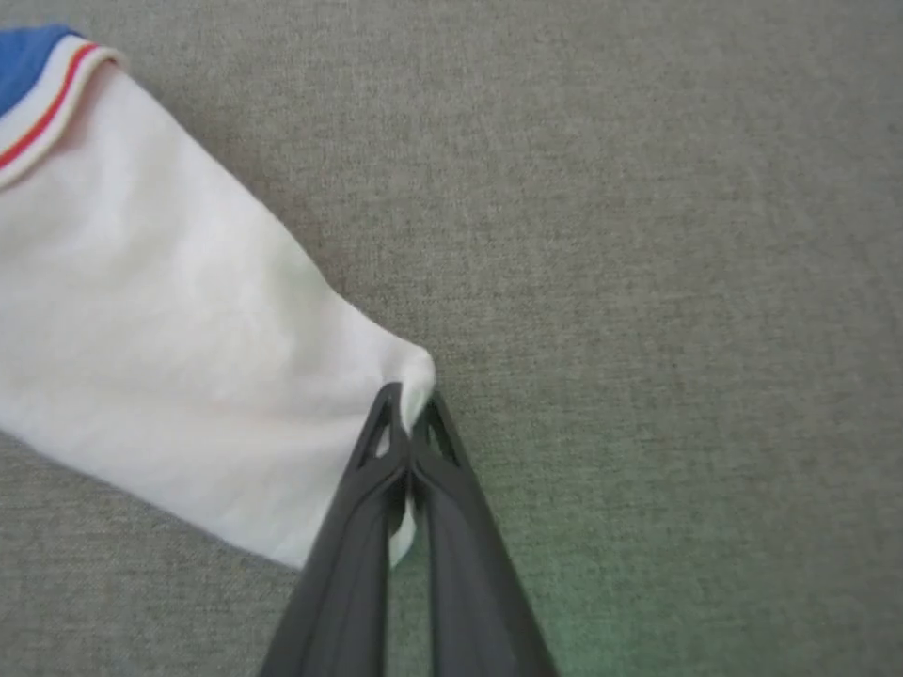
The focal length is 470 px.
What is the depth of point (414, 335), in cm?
11.3
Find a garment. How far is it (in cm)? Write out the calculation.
Position in the image: (58, 269)
Edge pixels: (15, 435), (176, 122)
Size in pixels = √((176 − 15)² + (435 − 122)²) = 352 px
Physical size ≈ 8.1 cm
Depth = focal length × physical size ÷ size in pixels = 470 × 8.1 ÷ 352 = 10.8 cm
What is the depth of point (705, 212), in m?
0.125
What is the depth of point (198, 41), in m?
0.153
